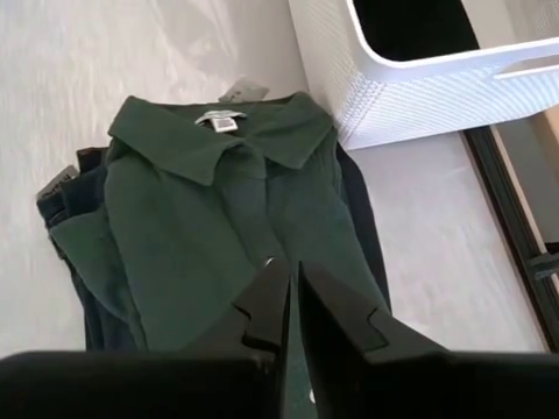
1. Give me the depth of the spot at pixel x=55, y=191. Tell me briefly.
Estimated at 35.6 centimetres.
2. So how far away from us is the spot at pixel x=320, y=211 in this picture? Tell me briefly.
Its depth is about 29.5 centimetres.
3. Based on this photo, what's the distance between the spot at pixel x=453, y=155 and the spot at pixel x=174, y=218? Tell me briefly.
Best guess: 33.1 centimetres.
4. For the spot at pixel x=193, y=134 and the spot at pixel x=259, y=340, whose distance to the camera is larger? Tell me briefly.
It's the spot at pixel x=193, y=134.
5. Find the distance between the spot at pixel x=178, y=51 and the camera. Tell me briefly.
Close to 42.4 centimetres.
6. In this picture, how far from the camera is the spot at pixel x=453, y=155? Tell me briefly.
I'd say 44.6 centimetres.
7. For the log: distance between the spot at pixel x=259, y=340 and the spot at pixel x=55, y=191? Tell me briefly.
My estimate is 36.9 centimetres.
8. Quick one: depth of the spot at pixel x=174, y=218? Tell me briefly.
About 28.5 centimetres.
